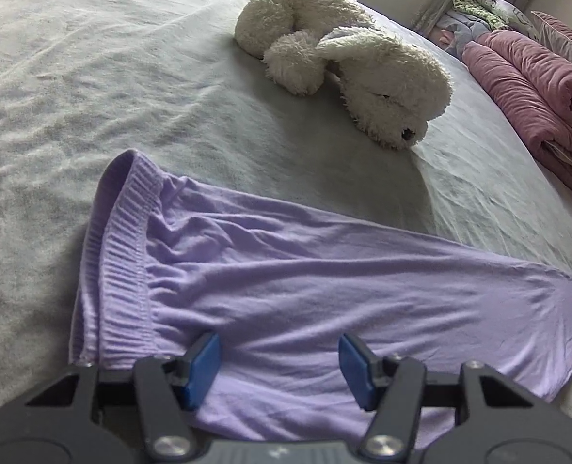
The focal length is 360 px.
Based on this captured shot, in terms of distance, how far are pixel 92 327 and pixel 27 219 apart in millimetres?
92

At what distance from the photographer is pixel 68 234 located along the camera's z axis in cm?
16.0

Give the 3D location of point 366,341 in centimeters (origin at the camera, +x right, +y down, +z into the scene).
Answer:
(4.6, 6.1, 19.6)

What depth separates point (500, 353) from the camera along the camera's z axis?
0.783 ft

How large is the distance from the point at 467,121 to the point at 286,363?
65.9 cm

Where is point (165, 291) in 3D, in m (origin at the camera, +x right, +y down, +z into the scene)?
(-0.050, 0.024, 0.143)

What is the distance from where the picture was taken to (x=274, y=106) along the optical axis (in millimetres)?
323

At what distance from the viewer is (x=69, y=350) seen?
0.385 feet

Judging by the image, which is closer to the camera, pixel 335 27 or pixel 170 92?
pixel 170 92

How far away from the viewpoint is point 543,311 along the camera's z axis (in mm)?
320

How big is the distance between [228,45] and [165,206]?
0.957 feet

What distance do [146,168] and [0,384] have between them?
11.7 cm

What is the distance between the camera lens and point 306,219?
234mm

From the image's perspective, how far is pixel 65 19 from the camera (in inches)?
11.94

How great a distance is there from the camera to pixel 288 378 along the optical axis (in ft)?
0.523

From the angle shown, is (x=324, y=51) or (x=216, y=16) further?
(x=216, y=16)

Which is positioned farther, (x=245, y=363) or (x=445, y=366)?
(x=445, y=366)

